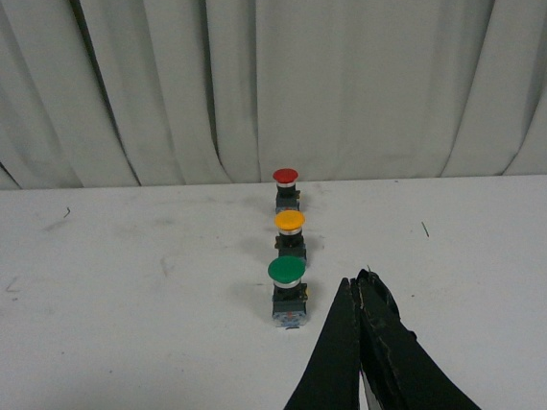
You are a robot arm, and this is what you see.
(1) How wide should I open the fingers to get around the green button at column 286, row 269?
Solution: 3.8 cm
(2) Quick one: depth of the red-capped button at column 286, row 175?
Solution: 58.1 cm
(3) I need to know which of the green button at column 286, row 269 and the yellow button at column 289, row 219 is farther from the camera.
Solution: the yellow button
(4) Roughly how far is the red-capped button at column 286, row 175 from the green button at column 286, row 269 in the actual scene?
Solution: 21.4 cm
